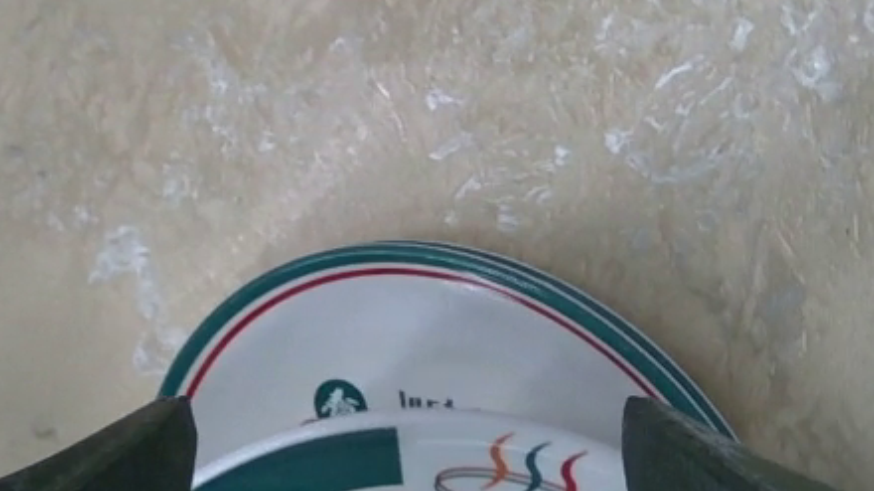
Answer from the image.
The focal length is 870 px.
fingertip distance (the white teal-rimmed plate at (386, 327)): 10 cm
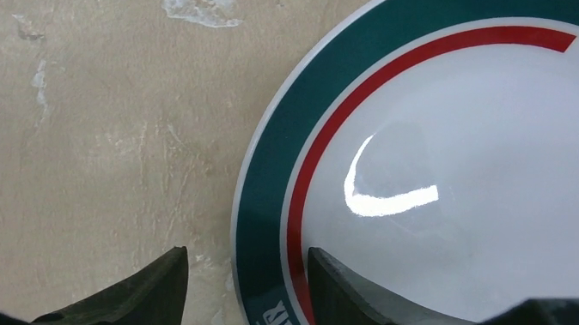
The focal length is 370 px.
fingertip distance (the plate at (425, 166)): 8 cm
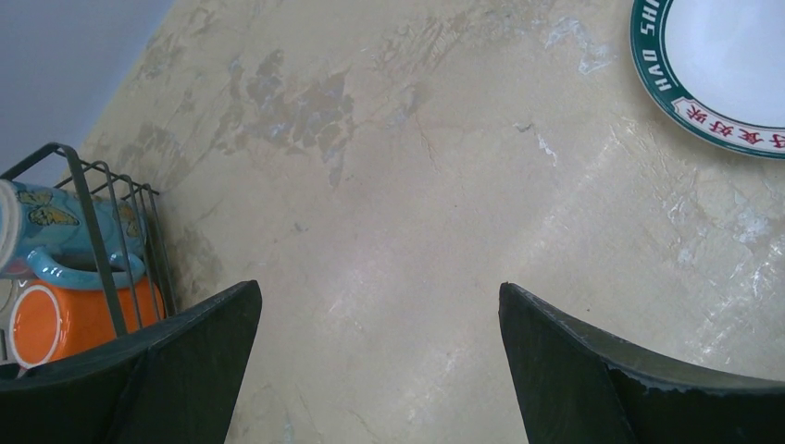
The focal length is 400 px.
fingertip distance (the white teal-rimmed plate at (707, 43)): 32 cm
